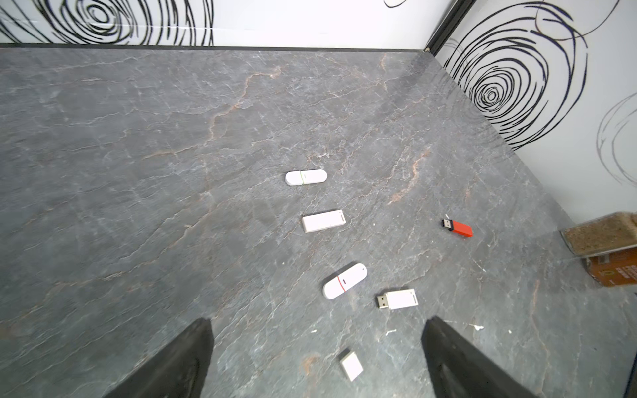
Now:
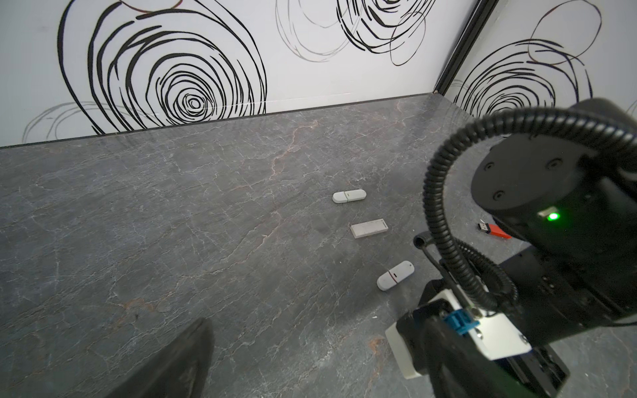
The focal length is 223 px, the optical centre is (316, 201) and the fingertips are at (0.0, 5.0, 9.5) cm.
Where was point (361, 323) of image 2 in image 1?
[297, 339]
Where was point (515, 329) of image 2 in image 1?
out of view
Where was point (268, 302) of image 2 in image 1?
[183, 317]
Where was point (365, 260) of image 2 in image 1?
[313, 261]
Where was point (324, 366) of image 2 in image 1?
[245, 395]
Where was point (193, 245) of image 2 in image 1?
[79, 237]
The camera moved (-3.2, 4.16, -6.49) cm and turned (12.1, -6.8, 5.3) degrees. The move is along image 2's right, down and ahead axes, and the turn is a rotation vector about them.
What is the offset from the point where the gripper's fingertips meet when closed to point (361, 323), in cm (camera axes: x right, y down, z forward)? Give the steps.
In image 1: (297, 339)
Lens distortion: small
With the camera's turn undone = (297, 339) rotated by (-12.1, 6.8, -5.3) degrees = (340, 415)
Parallax in y = 415 - 323 = 92 px
Pixels from centre = 415 - 201 = 214 px
Depth = (focal length · move down - pixels from centre · move ahead) / parallax = (223 · 4.16 - 214 · (-6.49)) / 92 = (927.68 - (-1388.86)) / 92 = 2316.54 / 92 = 25.2 cm
Right of the camera ≈ 5.1 cm
Down from the camera ≈ 13.0 cm
From the fingertips = (right, down, depth) - fingertips = (5.1, 13.0, 25.2) - (0.0, 5.0, 9.5) = (5.1, 8.0, 15.7) cm
Would closing now pinch that exact spot? no
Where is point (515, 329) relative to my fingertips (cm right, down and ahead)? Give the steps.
In image 1: out of view, so can't triangulate
Depth by eye ≈ 15.2 cm
Right of the camera ≈ 13.6 cm
Down from the camera ≈ 8.2 cm
From the fingertips = (right, down, depth) - fingertips = (13.6, 8.2, 15.2) - (0.0, 5.0, 9.5) = (13.6, 3.2, 5.7) cm
Would closing now pinch that exact spot? no
